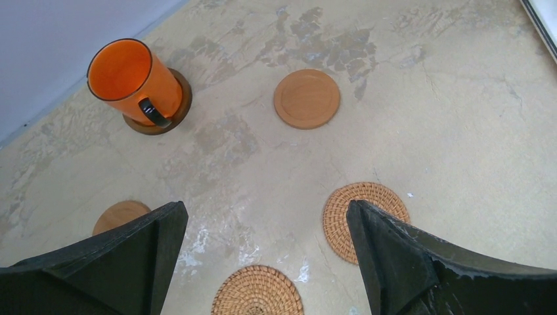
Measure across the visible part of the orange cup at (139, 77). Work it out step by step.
Actual span ~ 8.1 cm
Opposite edges: (119, 110), (154, 54)
Apparent span = sqrt((154 - 119)**2 + (110 - 54)**2) = 66 px
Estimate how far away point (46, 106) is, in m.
0.477
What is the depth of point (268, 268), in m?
0.332
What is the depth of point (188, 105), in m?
0.412
